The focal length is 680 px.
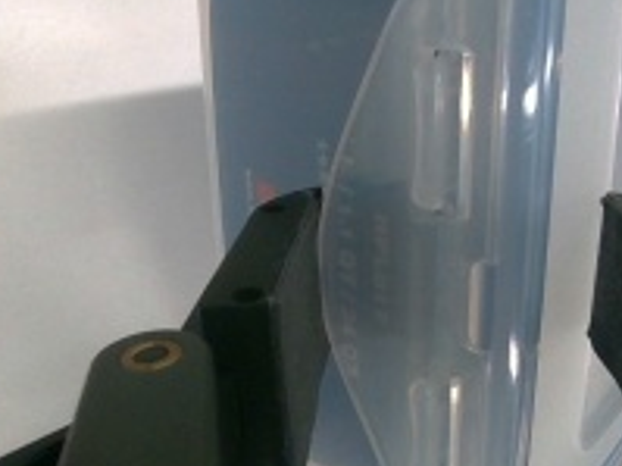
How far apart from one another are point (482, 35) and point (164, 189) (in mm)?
90

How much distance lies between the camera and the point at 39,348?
0.445 ft

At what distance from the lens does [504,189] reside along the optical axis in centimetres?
9.7

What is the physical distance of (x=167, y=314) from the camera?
0.15 meters

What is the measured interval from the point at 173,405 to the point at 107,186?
93 mm

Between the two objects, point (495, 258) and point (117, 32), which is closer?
point (495, 258)

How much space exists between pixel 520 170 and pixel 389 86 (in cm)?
2.4

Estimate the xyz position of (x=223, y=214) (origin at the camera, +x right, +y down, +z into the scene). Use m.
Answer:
(-0.019, -0.004, 0.163)

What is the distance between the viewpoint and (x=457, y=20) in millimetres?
94

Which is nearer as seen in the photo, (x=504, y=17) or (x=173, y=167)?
(x=504, y=17)

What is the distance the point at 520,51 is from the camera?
0.301ft

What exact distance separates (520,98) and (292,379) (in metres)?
0.05

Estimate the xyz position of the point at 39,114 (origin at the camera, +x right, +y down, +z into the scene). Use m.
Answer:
(-0.054, -0.024, 0.149)

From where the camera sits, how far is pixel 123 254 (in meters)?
0.15

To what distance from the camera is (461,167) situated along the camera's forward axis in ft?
0.32

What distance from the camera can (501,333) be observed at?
100mm

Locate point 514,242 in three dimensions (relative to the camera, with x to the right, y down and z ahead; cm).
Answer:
(3.1, 0.1, 9.9)

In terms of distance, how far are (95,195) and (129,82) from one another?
0.096 ft

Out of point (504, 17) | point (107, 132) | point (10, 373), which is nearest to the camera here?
point (504, 17)

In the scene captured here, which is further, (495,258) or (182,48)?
(182,48)

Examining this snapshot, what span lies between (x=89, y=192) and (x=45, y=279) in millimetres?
21

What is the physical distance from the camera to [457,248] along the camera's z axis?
99 mm

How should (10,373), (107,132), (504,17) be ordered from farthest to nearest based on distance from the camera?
1. (107,132)
2. (10,373)
3. (504,17)
